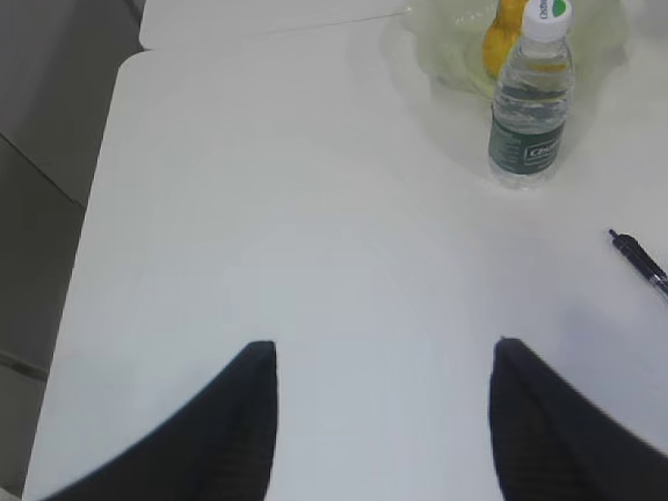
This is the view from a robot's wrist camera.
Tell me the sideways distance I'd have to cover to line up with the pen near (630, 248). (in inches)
Right by 8.2 inches
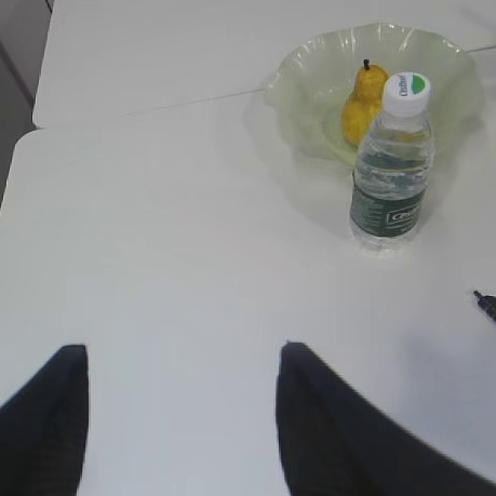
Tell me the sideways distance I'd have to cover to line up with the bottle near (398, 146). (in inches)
Right by 6.7 inches
